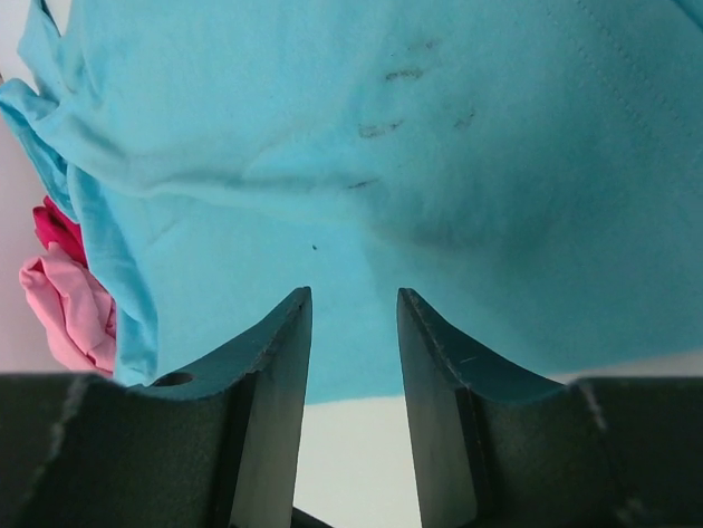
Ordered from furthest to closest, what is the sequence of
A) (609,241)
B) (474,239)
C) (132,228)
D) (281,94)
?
1. (132,228)
2. (281,94)
3. (474,239)
4. (609,241)

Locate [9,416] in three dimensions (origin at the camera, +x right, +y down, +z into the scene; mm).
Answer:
(-26, 12, 33)

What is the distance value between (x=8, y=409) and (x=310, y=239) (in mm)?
181

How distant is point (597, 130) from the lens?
11.3 centimetres

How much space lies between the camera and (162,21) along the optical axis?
0.24m

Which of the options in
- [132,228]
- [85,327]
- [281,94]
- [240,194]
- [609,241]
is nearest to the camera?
[609,241]

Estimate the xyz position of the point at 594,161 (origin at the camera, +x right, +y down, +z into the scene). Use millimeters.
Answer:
(65, -28, 116)

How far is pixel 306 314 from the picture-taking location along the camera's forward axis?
137 mm

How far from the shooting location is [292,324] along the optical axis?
0.372 ft

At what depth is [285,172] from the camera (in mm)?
205

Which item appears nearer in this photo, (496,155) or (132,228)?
(496,155)

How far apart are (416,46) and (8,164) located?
0.94 m

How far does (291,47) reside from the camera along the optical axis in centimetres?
17.7

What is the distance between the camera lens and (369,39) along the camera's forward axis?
14.7 cm

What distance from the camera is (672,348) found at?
114mm

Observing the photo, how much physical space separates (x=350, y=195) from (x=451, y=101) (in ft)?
0.18

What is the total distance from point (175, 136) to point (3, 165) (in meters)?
0.75

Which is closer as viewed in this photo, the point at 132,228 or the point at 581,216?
the point at 581,216

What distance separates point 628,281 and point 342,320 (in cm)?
12.7

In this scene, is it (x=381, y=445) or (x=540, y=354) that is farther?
(x=381, y=445)

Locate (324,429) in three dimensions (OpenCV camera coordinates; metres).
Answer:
(-0.016, 0.099, 0.262)

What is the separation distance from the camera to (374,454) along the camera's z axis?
0.23m

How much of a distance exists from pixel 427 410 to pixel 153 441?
2.54 inches
